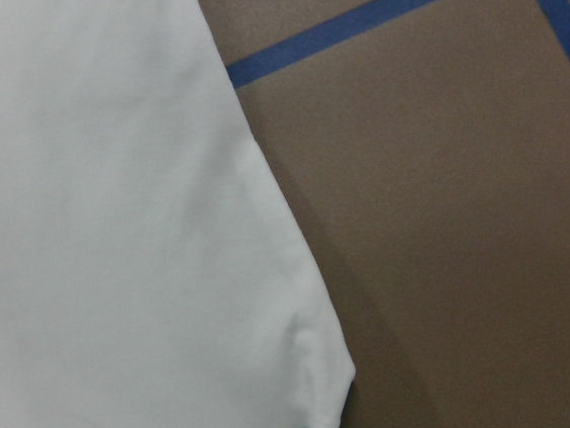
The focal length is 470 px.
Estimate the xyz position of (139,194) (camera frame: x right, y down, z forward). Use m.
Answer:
(-0.054, -0.007, 0.174)

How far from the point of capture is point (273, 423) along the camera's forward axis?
15.8 centimetres

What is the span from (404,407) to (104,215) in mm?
126

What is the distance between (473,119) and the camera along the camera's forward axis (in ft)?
0.542

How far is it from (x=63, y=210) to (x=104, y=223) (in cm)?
1.7

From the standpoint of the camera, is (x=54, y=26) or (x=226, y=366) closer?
(x=226, y=366)

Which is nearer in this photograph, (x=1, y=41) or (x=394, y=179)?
(x=394, y=179)

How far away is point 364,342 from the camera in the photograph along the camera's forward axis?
16.1 cm

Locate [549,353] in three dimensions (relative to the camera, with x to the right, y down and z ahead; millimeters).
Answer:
(86, 46, 155)

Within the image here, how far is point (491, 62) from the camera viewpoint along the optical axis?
0.167 metres

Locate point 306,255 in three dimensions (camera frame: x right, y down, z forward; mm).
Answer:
(8, 14, 162)

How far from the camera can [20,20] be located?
187 millimetres

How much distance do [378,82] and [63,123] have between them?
121mm

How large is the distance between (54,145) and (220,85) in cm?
6.9

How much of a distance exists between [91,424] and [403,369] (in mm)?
110

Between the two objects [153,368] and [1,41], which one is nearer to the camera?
[153,368]

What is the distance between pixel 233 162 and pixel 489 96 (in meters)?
0.094

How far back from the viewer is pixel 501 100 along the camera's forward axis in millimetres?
165

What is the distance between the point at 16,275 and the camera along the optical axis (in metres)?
0.173

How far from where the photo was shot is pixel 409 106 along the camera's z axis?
16.8 cm

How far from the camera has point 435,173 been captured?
165 millimetres
